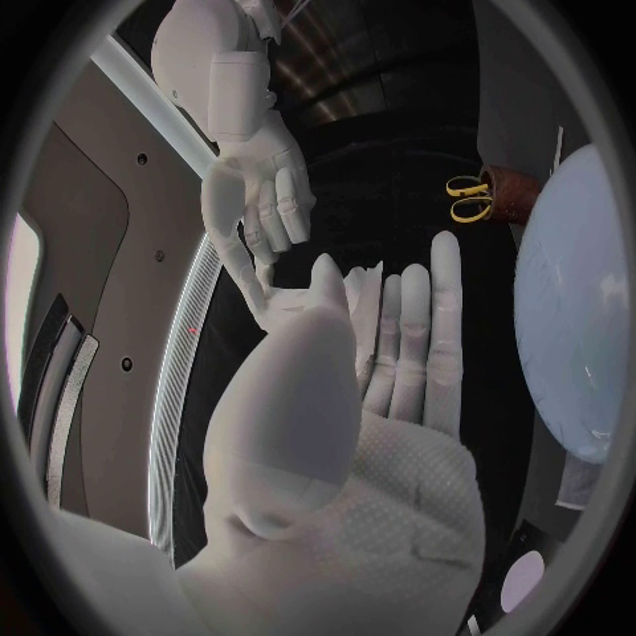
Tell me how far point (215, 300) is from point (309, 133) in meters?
1.089

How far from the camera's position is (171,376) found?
976 mm

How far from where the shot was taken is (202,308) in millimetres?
1141

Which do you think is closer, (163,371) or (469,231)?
(469,231)

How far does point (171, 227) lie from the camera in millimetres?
882

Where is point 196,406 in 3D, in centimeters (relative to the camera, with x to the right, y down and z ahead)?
(-82.4, 46.7, 98.3)

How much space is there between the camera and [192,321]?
1.089 metres

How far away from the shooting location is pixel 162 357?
36.48 inches

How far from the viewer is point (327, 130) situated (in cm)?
84.5

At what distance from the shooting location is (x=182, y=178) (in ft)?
2.847

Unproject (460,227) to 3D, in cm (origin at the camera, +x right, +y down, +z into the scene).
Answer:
(25.4, -13.3, 25.1)

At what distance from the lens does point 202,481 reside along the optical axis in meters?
0.795

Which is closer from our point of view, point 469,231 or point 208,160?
point 469,231

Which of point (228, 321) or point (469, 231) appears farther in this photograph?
point (228, 321)

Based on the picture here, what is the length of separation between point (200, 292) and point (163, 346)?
40.5cm

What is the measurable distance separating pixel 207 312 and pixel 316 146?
117.3 cm

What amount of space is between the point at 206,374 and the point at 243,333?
0.398 meters

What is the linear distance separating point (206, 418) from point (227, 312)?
55.3 centimetres

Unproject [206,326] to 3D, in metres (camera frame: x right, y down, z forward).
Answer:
(-0.821, 0.044, 1.144)

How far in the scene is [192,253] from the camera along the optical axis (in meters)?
1.043

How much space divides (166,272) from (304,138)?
1.102m
